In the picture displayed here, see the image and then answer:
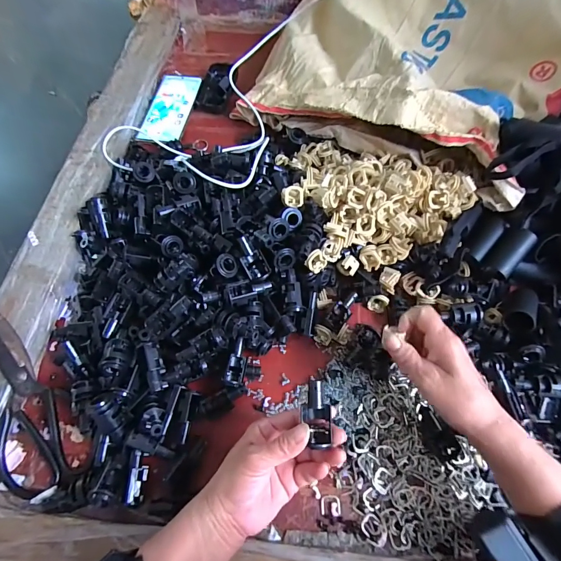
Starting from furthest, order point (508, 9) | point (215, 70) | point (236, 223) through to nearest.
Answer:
point (215, 70)
point (508, 9)
point (236, 223)

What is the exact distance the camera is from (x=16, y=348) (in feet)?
1.26

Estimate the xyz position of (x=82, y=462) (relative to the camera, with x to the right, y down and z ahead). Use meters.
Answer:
(-0.207, 0.191, 0.367)

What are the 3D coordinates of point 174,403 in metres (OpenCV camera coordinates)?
(-0.112, 0.130, 0.371)

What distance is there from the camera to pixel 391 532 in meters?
0.33

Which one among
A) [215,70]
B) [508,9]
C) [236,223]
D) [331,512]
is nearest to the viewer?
[331,512]

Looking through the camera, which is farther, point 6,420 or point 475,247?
point 475,247

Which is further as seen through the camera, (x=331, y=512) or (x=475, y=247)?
(x=475, y=247)

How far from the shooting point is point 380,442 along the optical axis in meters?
0.36

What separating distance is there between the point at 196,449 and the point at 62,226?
33.6 centimetres

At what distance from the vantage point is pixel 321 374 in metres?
0.41

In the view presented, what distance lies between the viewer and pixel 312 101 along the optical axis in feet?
1.58

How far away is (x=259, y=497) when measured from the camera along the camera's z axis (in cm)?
28.6

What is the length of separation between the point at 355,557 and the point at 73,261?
45.9 cm

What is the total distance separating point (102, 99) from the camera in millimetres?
598

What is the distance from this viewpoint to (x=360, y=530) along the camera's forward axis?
1.100 feet

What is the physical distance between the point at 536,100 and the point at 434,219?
0.716 ft

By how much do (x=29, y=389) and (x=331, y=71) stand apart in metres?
0.55

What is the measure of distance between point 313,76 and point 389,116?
15.1 centimetres

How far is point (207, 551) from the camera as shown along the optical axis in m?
0.27

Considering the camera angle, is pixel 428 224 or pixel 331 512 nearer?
pixel 331 512

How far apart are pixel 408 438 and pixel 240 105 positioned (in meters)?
0.53

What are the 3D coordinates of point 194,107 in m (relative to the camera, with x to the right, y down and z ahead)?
(-0.149, -0.298, 0.603)
